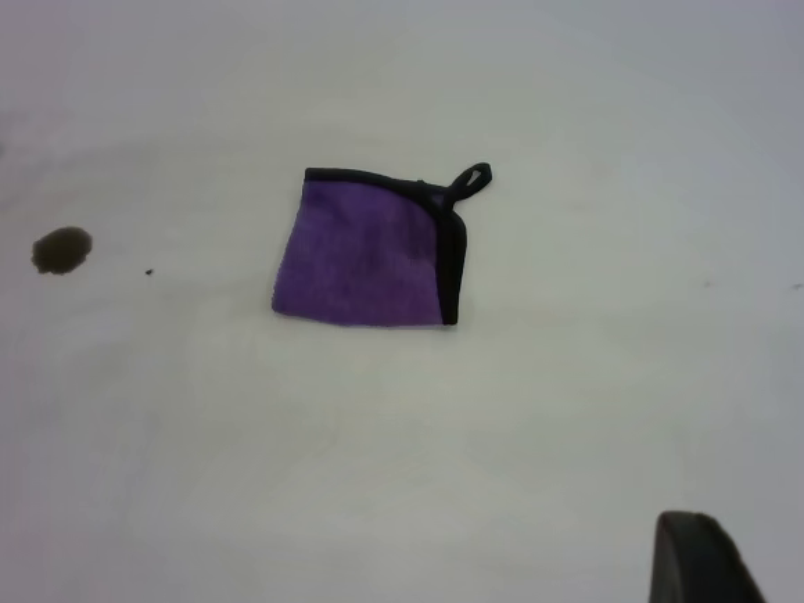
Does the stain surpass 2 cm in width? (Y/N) Y
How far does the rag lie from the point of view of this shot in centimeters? It's 55.5 cm away.
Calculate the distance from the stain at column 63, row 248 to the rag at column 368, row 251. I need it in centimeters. About 20.5 cm.
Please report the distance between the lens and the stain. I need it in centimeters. It's about 56.9 cm away.
